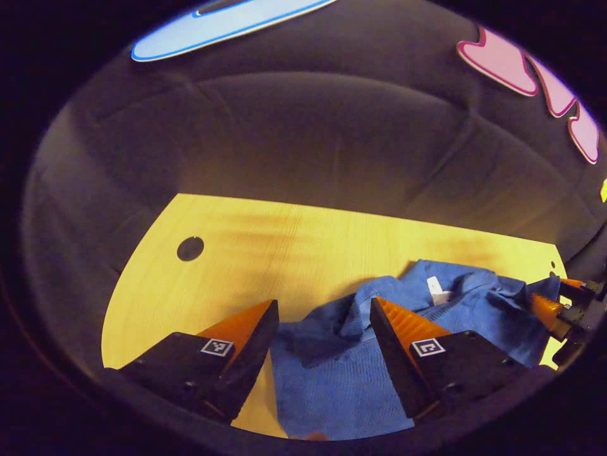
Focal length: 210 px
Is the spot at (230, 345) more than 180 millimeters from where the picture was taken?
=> No.
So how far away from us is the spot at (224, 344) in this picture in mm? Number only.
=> 76
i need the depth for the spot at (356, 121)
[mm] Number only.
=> 205
